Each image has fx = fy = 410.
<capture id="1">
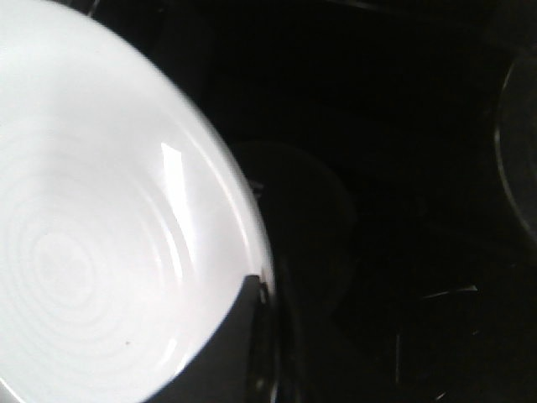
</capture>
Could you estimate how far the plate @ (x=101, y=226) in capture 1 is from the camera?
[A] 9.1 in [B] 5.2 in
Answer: B
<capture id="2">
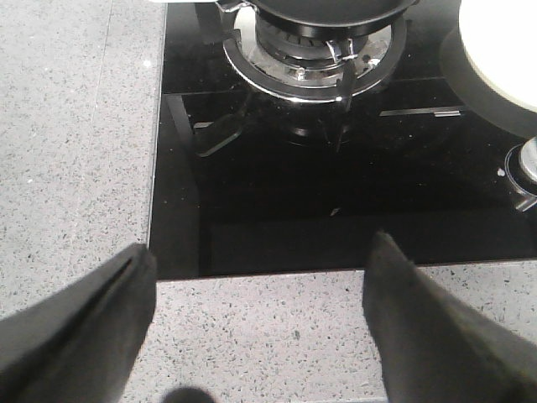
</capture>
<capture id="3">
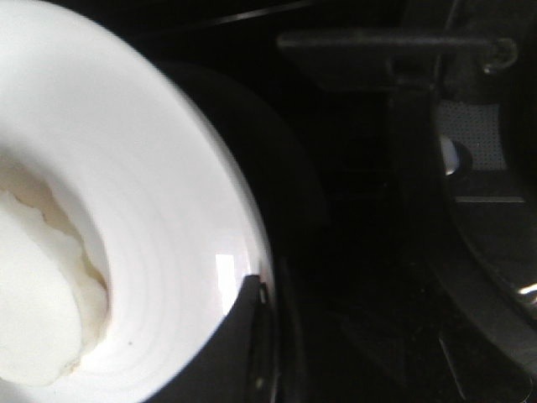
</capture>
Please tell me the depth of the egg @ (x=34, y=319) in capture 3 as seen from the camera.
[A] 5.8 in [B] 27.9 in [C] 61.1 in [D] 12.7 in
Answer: A
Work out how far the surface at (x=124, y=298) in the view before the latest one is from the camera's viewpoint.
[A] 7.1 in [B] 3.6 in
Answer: B
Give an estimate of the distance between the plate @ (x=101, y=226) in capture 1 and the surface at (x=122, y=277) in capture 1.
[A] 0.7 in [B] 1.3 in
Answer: A
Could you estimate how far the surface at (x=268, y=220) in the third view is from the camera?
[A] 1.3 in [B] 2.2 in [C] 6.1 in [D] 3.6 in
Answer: C
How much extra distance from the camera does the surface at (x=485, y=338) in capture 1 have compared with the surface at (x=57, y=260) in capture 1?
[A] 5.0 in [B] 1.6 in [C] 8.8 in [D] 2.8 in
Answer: D
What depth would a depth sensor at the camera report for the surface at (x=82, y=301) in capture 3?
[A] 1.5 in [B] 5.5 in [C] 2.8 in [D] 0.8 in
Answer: B
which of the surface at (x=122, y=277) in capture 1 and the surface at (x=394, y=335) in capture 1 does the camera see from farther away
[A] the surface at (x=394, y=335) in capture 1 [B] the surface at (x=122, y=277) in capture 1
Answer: A
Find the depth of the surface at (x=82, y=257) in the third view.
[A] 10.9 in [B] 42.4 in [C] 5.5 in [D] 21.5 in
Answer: C
